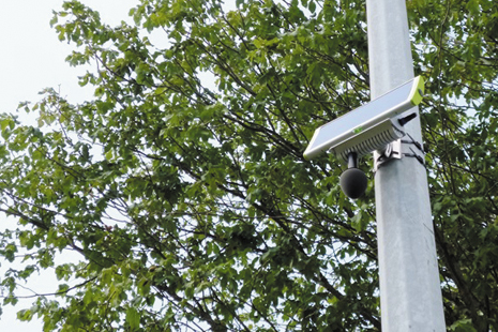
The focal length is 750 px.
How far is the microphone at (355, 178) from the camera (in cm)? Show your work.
Opposite edges: (347, 155), (364, 193)
Actual size parallel to the image plane ≈ 15.0 cm
Size in pixels = √((364 - 347)² + (193 - 155)²) = 42 px
Depth = focal length × actual size / size in pixels = 750 × 15.0 / 42 = 267.9 cm
